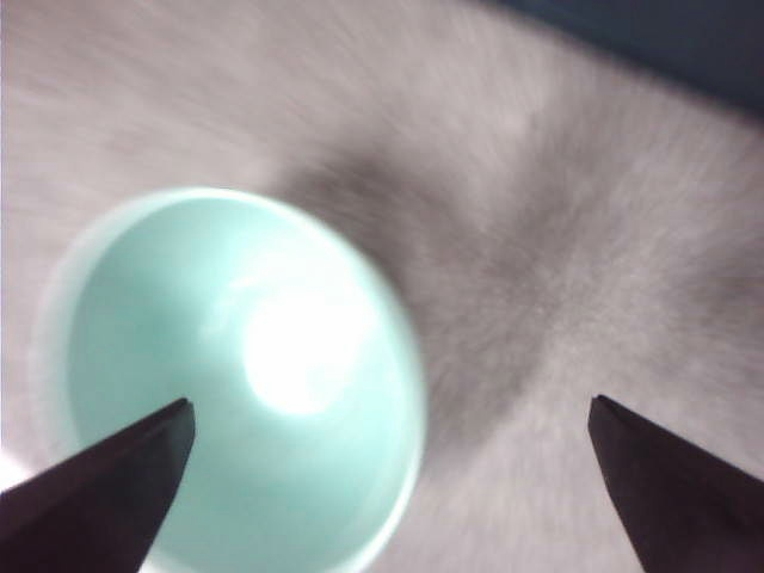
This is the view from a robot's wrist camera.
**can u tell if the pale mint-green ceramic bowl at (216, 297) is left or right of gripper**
left

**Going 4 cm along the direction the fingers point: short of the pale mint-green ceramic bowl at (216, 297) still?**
yes

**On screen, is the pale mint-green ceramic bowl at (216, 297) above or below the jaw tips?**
above

